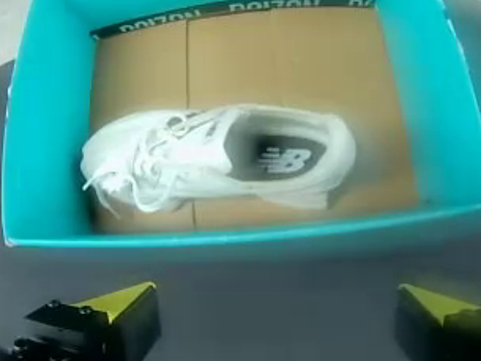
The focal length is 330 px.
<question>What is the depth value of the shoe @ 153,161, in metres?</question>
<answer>Around 0.279 metres.</answer>
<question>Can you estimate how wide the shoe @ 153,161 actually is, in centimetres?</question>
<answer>Around 7.1 centimetres.</answer>
